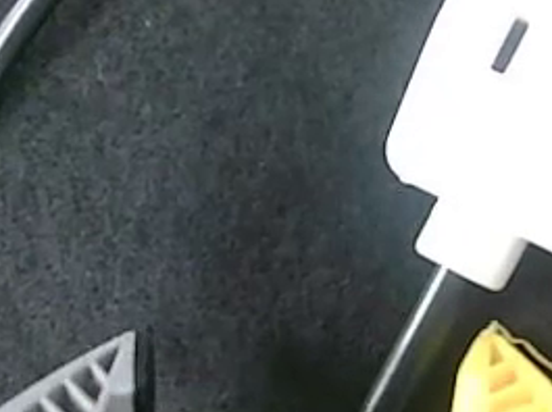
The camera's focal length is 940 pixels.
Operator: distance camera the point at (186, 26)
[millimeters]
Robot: 138 millimeters
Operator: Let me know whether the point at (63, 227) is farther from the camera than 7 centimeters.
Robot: yes
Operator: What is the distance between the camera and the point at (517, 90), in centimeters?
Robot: 11.0 centimeters
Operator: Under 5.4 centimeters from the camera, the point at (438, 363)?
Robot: no
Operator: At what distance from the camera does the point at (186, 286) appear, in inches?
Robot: 5.4 inches
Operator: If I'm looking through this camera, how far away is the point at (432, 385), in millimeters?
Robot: 128 millimeters
